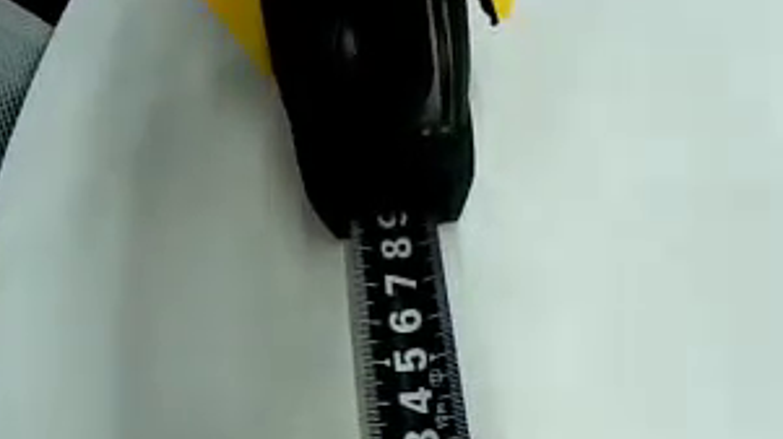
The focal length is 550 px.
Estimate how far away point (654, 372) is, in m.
0.134
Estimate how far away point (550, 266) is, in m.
0.147
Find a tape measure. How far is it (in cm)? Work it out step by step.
Location: (417, 432)
Opposite edges: (361, 405), (461, 390)
Size in the image = √((461 - 361)² + (405 - 390)²) = 101 px
True size ≈ 2.4 cm
Depth = focal length · true size / size in the image = 550 · 2.4 / 101 = 13.1 cm
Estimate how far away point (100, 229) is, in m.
0.165
